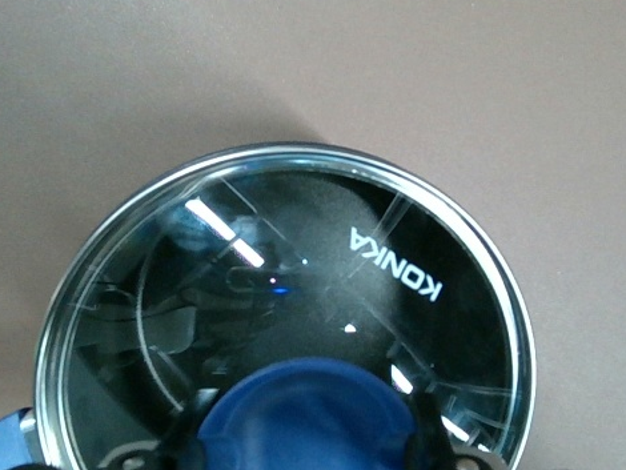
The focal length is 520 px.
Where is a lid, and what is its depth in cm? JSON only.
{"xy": [265, 254], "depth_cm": 20.2}
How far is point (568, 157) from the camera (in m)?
0.27
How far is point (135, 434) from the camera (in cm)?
19.2
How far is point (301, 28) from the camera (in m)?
0.24
